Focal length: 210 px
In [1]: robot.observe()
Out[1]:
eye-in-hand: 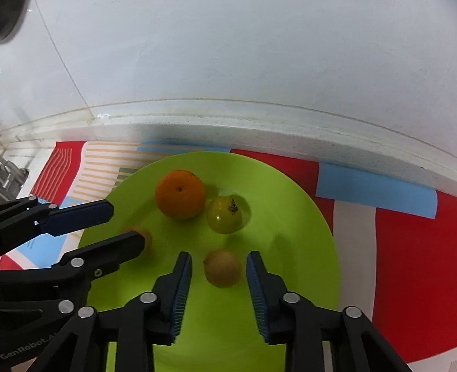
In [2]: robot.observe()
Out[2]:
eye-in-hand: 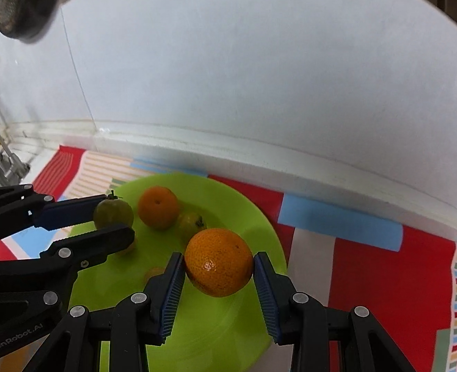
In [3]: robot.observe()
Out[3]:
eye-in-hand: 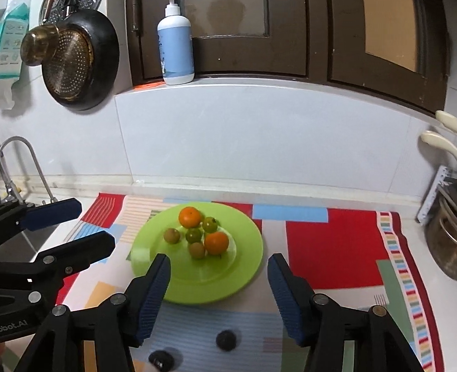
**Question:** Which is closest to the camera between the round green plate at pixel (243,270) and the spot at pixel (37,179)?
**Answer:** round green plate at pixel (243,270)

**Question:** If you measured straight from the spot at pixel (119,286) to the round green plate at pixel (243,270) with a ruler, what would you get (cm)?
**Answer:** 19.7

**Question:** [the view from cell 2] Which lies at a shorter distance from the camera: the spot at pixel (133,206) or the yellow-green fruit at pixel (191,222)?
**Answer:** yellow-green fruit at pixel (191,222)

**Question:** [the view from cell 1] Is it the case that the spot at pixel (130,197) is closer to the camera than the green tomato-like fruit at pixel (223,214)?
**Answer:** No

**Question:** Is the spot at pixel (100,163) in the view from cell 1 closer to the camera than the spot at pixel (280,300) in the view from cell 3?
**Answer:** No

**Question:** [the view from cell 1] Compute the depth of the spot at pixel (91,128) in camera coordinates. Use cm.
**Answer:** 22.8

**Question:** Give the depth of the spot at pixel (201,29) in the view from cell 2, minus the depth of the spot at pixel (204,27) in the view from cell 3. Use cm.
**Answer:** -19.8

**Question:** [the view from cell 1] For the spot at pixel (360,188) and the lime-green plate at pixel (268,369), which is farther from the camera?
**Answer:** spot at pixel (360,188)

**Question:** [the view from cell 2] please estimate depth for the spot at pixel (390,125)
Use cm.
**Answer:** 14.3

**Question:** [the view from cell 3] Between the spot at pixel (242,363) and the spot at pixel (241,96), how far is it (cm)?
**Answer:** 38.4

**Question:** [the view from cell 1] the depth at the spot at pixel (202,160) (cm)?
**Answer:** 19.5

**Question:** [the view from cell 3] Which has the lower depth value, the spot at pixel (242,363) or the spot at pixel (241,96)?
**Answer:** spot at pixel (242,363)

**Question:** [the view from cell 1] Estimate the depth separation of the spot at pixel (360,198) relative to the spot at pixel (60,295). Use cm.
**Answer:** 11.1

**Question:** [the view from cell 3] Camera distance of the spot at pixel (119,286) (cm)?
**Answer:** 27.6

